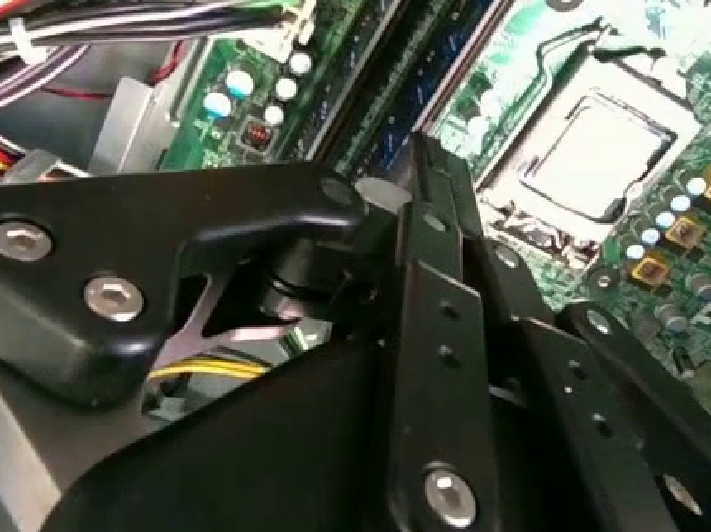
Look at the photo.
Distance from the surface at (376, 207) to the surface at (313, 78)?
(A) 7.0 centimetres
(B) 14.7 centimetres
(A)
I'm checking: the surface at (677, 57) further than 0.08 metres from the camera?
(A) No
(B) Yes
(B)
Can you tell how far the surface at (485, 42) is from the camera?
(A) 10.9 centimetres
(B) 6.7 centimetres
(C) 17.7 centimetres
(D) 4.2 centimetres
(C)
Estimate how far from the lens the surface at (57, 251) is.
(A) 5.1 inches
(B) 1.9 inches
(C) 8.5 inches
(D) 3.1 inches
(D)
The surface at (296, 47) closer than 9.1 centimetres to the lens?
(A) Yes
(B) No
(B)
